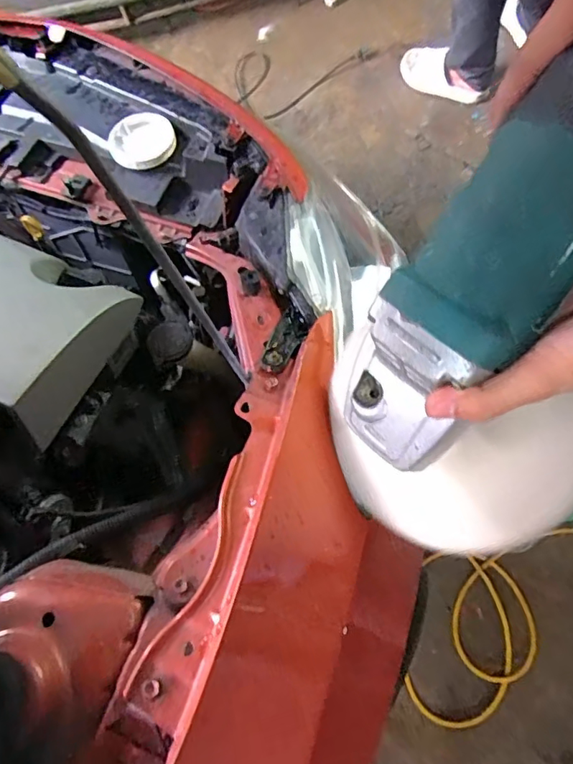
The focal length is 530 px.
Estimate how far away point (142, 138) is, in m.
0.766
